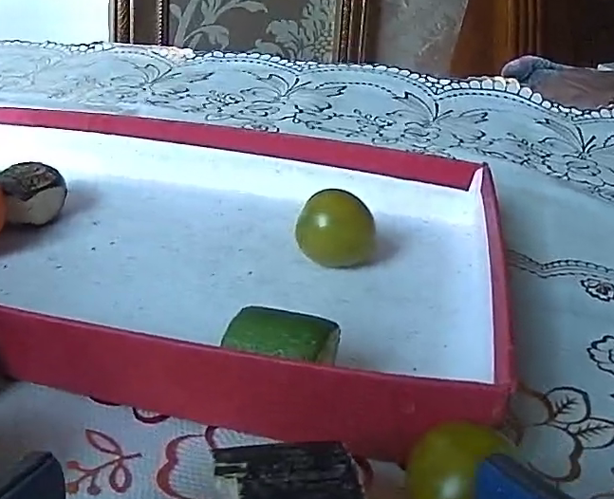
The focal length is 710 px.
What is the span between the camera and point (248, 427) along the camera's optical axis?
0.210 meters

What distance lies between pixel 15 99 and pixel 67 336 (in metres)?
0.385

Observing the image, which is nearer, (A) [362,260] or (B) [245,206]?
(A) [362,260]

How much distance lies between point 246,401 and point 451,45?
1179mm

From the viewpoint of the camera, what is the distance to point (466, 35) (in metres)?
1.221

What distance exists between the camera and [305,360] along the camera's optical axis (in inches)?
7.85

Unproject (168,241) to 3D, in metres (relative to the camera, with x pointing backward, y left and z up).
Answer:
(-0.318, 0.063, 0.004)

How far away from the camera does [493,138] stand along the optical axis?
0.509 meters

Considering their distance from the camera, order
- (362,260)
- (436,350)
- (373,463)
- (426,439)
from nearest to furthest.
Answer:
(426,439) < (373,463) < (436,350) < (362,260)

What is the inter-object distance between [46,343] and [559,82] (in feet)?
3.468

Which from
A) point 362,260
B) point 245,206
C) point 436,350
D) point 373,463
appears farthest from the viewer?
point 245,206

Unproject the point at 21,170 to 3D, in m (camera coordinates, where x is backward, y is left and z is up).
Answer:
(-0.326, 0.139, 0.040)

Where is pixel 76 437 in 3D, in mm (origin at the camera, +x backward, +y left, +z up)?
(-204, 71, -57)

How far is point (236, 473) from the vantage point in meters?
0.157

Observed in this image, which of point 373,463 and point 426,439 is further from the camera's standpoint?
point 373,463

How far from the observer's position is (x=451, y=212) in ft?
1.160

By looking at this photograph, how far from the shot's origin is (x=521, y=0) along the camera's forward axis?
1.128m

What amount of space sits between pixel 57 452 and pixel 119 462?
20 mm

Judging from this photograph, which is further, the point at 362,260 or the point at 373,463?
the point at 362,260

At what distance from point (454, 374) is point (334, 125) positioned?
11.62 inches

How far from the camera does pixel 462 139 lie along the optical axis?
0.501 m

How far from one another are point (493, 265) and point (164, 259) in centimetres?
13.8

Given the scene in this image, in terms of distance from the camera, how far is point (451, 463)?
0.172 metres
